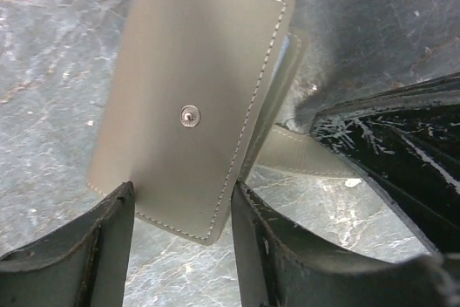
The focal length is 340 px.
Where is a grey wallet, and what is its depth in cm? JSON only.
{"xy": [181, 60], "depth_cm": 13.6}
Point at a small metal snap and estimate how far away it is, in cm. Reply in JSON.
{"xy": [190, 117], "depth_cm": 13.9}
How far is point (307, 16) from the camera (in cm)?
15.4
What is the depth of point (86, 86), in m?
0.175
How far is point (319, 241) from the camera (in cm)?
8.6
